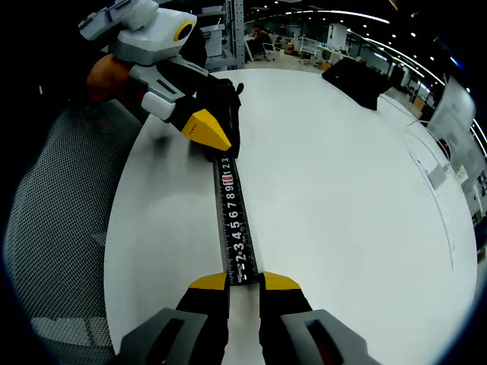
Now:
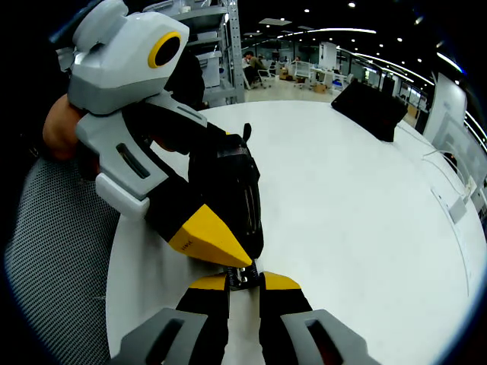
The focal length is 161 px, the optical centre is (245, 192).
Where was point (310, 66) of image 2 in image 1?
[317, 44]
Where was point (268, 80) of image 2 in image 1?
[272, 53]
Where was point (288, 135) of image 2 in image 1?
[275, 93]
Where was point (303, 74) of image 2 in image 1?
[309, 51]
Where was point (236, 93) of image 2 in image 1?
[236, 62]
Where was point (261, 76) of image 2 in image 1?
[265, 49]
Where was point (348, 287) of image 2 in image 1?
[312, 192]
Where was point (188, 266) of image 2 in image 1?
[187, 170]
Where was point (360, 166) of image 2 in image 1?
[334, 119]
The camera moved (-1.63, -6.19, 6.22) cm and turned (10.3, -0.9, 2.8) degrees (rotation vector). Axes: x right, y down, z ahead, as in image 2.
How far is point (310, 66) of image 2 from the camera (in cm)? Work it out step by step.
Same point in image 1: (317, 44)
Lens distortion: too large to triangulate
Estimated depth ≈ 299.8 cm
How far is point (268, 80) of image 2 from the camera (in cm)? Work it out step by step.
Same point in image 1: (272, 53)
Lens distortion: too large to triangulate
Estimated depth ≈ 382.2 cm
